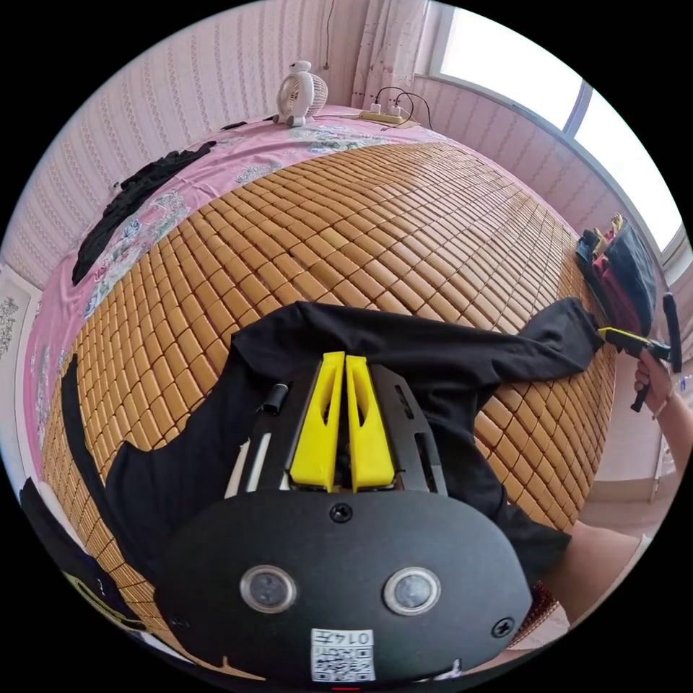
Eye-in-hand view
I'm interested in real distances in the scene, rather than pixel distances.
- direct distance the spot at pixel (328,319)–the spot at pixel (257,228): 9.0 inches
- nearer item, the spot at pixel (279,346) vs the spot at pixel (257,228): the spot at pixel (279,346)
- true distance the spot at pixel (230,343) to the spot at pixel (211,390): 2.4 inches
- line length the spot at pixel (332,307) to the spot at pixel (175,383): 9.0 inches
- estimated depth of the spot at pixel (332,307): 9.3 inches
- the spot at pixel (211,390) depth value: 8.1 inches
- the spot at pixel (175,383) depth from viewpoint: 8.1 inches
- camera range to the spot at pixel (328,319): 9.2 inches
